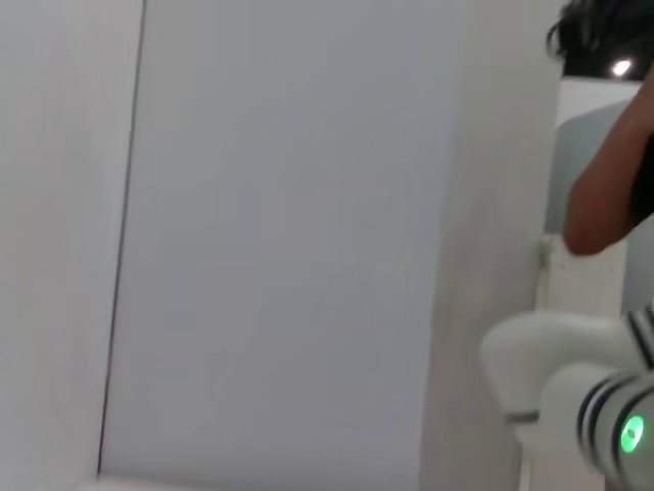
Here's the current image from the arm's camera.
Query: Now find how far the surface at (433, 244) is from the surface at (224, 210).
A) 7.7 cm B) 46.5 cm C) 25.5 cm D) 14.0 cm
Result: C)
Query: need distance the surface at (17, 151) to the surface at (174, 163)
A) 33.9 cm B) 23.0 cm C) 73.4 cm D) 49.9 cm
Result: B)
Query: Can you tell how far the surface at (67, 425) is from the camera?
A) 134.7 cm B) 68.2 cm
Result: B)
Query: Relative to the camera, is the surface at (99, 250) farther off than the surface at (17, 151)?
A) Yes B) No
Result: A)
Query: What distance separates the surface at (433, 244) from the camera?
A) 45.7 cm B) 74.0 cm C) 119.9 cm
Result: B)
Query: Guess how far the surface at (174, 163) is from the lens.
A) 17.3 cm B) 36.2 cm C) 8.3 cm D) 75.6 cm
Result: D)
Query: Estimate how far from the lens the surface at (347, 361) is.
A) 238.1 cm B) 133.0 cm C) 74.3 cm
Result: C)
